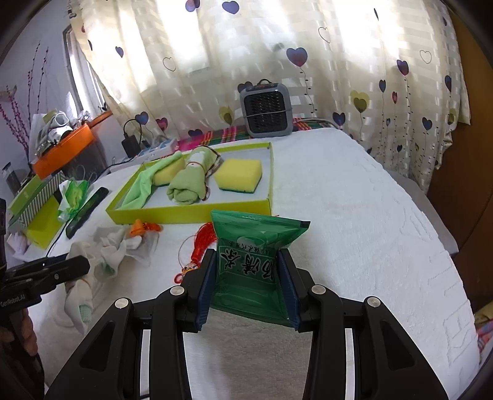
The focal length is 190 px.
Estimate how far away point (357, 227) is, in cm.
18.9
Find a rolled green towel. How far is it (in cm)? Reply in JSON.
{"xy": [188, 185], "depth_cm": 25.0}
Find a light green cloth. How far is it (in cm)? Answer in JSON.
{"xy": [139, 189], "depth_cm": 31.2}
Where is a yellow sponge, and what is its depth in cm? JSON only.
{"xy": [239, 175], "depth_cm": 25.5}
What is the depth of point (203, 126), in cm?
56.1
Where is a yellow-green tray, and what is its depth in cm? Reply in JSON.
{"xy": [191, 212], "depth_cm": 23.0}
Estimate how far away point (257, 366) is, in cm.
10.9
